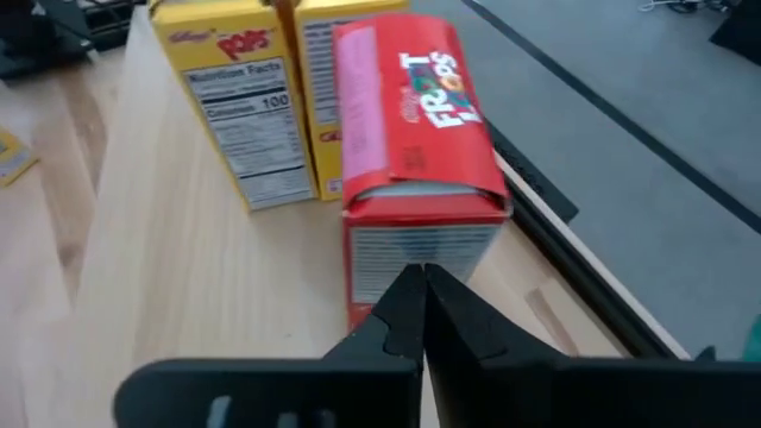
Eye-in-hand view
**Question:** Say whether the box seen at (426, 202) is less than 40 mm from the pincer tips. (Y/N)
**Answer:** Y

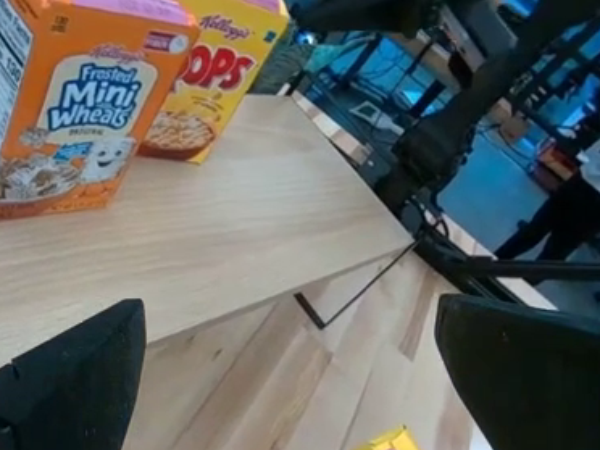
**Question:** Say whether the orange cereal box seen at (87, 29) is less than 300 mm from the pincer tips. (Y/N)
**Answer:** Y

